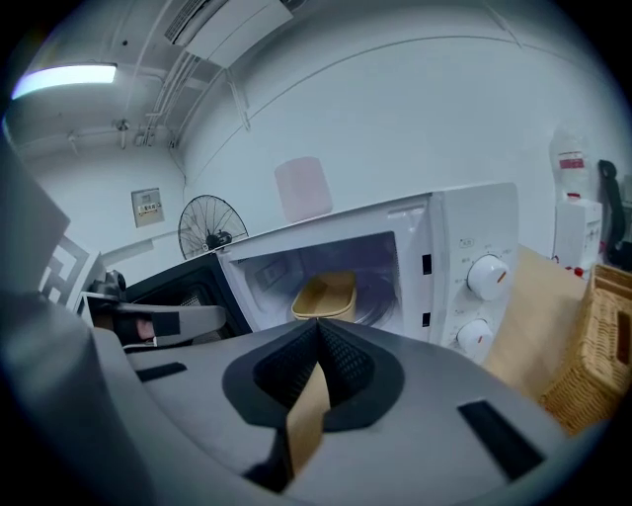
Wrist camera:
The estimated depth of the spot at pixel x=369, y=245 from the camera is 0.434 m.
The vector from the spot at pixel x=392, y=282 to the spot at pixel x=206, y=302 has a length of 0.443 m.
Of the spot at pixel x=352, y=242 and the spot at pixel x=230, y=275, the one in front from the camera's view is the spot at pixel x=230, y=275.
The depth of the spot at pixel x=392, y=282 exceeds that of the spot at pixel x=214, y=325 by 0.258 m.
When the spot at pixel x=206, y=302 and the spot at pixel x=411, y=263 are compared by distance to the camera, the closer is the spot at pixel x=411, y=263.
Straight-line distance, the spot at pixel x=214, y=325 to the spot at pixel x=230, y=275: 0.167 m.
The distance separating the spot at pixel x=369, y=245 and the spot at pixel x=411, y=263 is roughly 0.284 m.
